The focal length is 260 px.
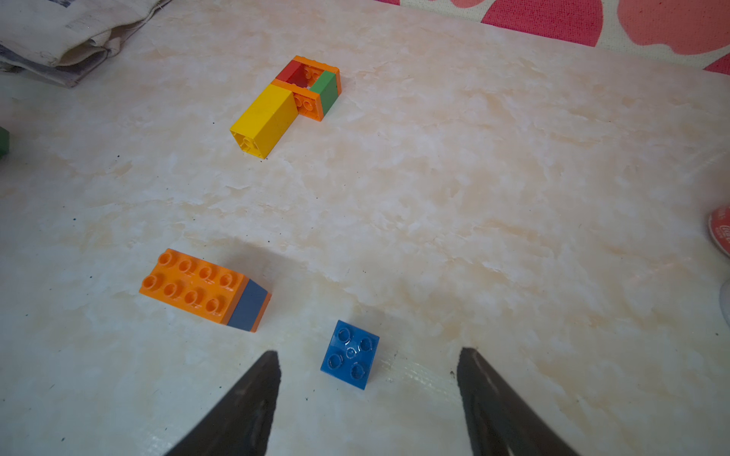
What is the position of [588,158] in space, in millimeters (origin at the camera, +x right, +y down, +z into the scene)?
(261, -68, 300)

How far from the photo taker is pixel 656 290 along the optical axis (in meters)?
0.232

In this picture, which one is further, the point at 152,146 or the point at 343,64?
the point at 343,64

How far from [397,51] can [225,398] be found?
43.9 centimetres

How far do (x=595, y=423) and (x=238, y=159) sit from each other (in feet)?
1.299

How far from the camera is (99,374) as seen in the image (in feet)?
0.662

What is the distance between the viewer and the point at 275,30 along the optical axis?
416mm

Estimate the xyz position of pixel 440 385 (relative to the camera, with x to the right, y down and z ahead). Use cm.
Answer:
(5.7, 12.0, 19.9)

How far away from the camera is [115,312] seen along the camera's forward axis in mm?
222

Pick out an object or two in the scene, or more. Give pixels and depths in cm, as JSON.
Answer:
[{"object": "counter", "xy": [474, 198], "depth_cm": 27.5}, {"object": "P-shaped lego", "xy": [288, 103], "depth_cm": 30.4}, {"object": "orange-topped block", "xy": [202, 287], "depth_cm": 17.5}, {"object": "blue brick", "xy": [350, 354], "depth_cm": 17.1}]

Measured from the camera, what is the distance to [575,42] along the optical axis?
0.430m

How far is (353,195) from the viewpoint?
0.276 metres

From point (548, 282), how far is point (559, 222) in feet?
0.219

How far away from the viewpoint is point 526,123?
1.070 ft

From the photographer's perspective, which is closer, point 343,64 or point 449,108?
point 449,108

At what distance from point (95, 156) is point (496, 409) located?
438 millimetres

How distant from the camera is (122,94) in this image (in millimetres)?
345
